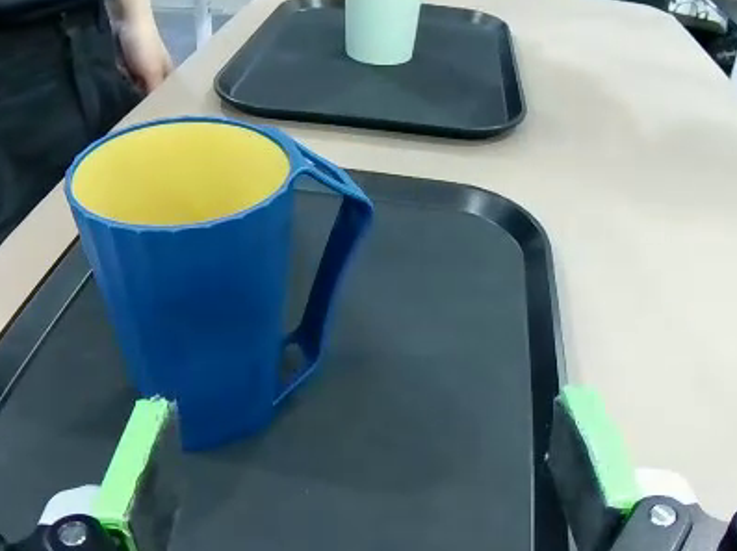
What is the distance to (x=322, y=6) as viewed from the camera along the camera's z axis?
2.471 feet

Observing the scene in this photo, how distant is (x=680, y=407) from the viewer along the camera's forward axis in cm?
30.7

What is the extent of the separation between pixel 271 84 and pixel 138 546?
0.510 m

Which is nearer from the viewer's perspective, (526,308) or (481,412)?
(481,412)

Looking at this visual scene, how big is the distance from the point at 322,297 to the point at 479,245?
14.7 centimetres

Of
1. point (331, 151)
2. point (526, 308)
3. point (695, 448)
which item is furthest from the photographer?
point (331, 151)

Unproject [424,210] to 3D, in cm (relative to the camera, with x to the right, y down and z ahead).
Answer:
(3.5, -4.1, 42.5)

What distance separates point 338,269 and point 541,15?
68.8 cm

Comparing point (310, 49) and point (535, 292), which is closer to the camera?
point (535, 292)

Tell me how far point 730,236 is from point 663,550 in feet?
1.353

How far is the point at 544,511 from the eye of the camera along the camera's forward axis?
253 millimetres

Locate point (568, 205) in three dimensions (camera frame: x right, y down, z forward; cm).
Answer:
(13.8, -4.7, 44.7)

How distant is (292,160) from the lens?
227mm

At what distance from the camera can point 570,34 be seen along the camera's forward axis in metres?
0.763

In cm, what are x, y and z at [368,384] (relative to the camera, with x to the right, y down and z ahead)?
(0.0, 5.1, 30.7)

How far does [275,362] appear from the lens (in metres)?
0.264

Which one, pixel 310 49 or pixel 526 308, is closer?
pixel 526 308

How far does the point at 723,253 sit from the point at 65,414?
1.340 feet

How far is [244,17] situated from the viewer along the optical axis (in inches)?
27.96

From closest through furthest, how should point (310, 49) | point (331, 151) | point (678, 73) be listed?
1. point (331, 151)
2. point (310, 49)
3. point (678, 73)

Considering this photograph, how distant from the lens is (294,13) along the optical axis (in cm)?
72.4

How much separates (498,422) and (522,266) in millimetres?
119

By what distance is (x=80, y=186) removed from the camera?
211 mm
